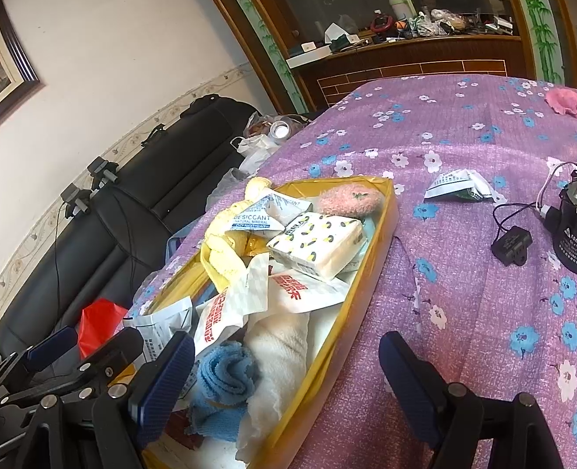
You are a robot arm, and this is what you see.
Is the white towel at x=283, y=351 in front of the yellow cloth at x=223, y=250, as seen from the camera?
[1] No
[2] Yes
[2]
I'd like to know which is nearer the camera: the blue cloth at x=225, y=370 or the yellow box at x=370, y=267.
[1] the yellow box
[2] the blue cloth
[2]
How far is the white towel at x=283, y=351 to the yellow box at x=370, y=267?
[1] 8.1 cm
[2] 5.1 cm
[1]
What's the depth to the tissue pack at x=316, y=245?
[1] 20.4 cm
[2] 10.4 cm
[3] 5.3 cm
[1]
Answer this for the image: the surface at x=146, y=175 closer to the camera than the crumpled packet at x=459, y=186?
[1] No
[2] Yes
[1]
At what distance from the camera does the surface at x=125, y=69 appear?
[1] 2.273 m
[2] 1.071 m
[2]
